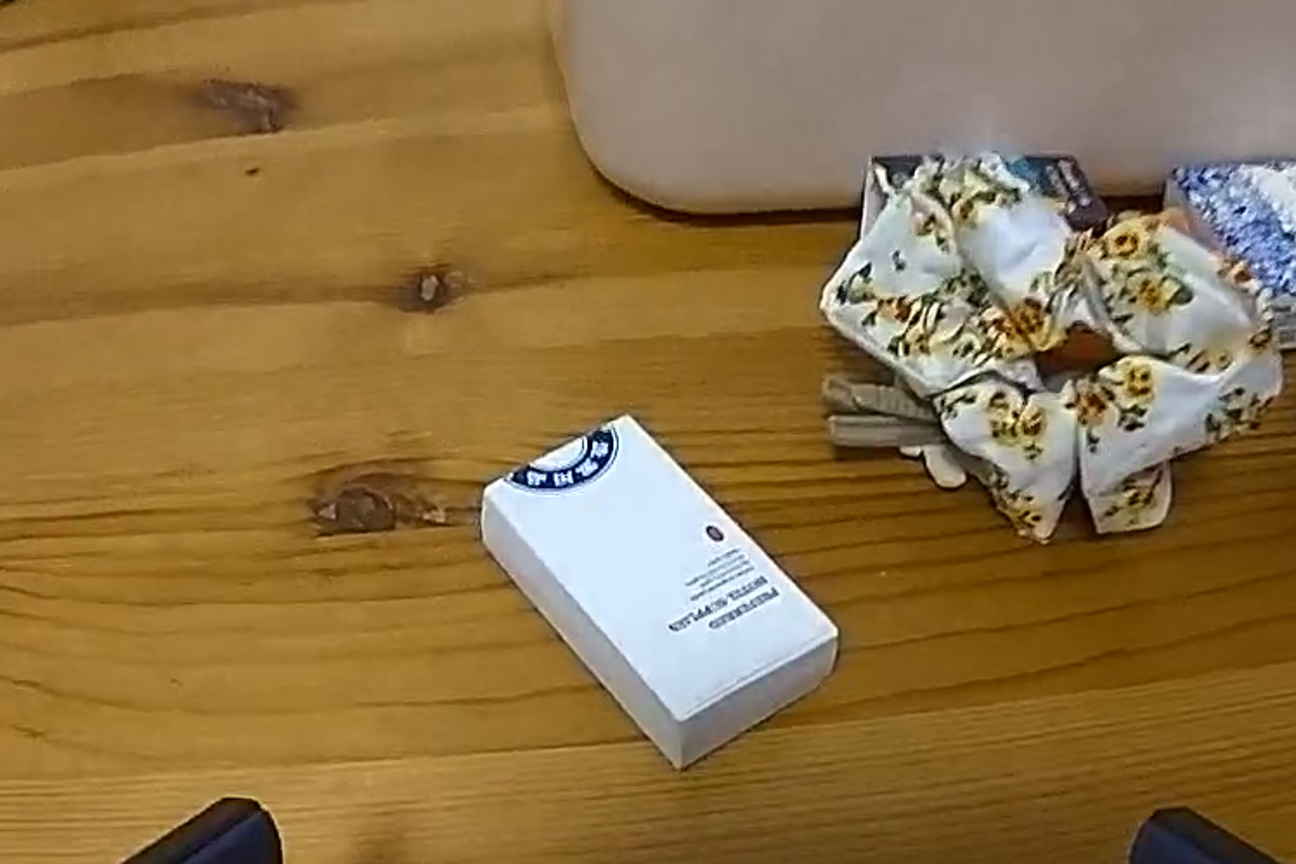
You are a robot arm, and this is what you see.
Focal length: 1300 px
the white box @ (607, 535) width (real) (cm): 3.4
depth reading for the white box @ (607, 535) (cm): 21.3
